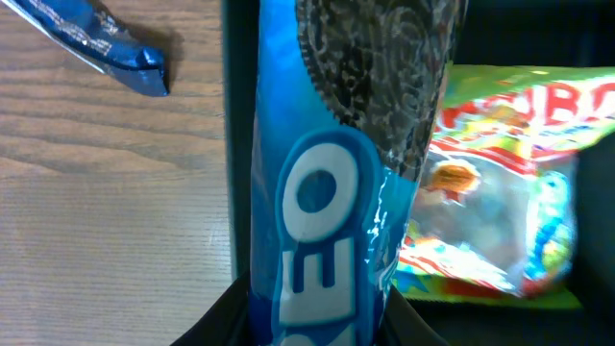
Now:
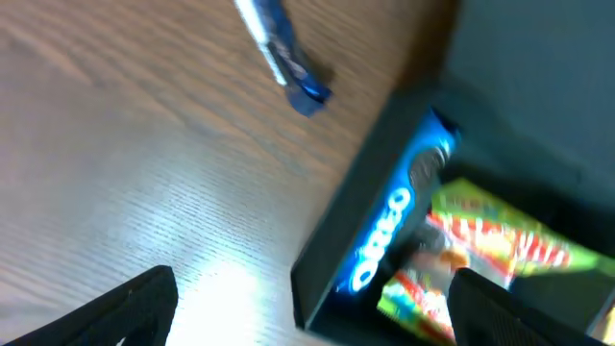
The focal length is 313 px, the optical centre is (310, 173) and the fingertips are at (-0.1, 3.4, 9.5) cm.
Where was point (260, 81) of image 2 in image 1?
[98, 84]
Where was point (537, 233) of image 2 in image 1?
[548, 83]
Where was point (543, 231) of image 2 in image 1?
[556, 75]
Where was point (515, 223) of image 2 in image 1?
[491, 88]
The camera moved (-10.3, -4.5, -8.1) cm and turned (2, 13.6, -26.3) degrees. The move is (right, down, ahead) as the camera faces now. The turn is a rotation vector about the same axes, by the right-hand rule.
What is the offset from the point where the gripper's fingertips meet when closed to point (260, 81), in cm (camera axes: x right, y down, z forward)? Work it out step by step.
Match in image 1: (98, 84)
Lens distortion: small
Corrected for the turn = (98, 84) rotated by (-2, -13.6, 26.3) degrees = (52, -39)
Disparity in x = 52 - 260 = -208 px
Pixels from centre = 52 - 310 = -258 px
Depth = (focal length · move right - pixels from centre · move ahead) / disparity = (313 · (-10.3) - (-258) · (-8.1)) / (-208) = (-3223.9 - 2089.8) / (-208) = -5313.7 / (-208) = 25.5 cm
Right of the camera = (x - centre x) · depth / focal length = (260 - 310) · 25.5 / 313 = -4.1 cm
Down from the camera = (y - centre y) · depth / focal length = (81 - 173) · 25.5 / 313 = -7.5 cm
From the fingertips = (right, down, depth) - fingertips = (-4.1, -7.5, 25.5) - (-0.1, 3.4, 9.5) = (-4.0, -10.9, 16.0) cm
Between the fingers? no
